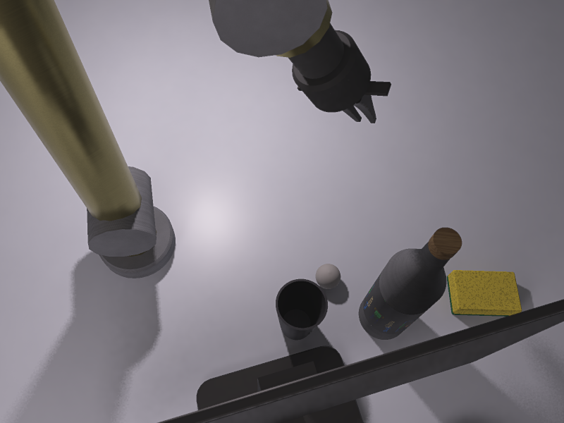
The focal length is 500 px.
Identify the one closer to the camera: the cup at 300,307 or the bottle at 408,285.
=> the bottle
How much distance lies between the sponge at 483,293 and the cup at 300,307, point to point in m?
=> 0.284 m
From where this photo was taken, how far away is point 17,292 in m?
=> 0.775 m
